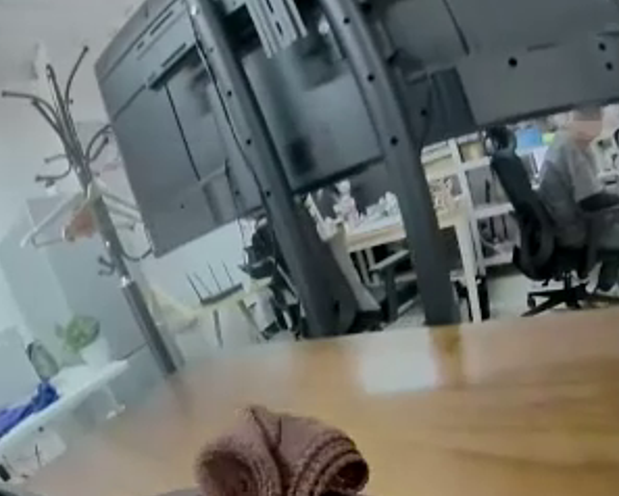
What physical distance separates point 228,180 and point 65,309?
1038mm

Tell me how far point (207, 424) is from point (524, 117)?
0.627m

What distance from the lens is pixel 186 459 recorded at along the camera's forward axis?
0.279 meters

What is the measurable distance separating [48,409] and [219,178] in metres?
0.731

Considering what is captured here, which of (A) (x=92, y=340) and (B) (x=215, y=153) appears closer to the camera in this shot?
(B) (x=215, y=153)

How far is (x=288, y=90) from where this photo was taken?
581 millimetres

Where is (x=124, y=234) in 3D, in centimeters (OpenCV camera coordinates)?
(-63.0, -7.3, 99.2)

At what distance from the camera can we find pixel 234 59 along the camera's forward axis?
51.8 centimetres

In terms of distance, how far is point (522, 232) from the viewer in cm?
163.6

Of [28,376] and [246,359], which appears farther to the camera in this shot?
[28,376]

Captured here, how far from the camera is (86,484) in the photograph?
26.2cm

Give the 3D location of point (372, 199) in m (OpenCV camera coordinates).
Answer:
(0.549, -0.440, 2.860)

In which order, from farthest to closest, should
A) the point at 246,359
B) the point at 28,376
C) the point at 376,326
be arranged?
the point at 376,326
the point at 28,376
the point at 246,359

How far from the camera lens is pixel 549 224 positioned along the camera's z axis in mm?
1519

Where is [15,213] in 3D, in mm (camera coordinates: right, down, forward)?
(-1761, -330, 1501)

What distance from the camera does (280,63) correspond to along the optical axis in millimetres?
577

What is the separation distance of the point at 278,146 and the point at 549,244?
5.275ft

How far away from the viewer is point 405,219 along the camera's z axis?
45.5 cm

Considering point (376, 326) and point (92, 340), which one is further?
point (376, 326)

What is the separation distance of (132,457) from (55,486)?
0.449 ft

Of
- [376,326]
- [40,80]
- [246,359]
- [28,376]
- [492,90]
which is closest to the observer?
[492,90]

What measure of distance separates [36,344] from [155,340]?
731mm

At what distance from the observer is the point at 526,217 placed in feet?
5.308
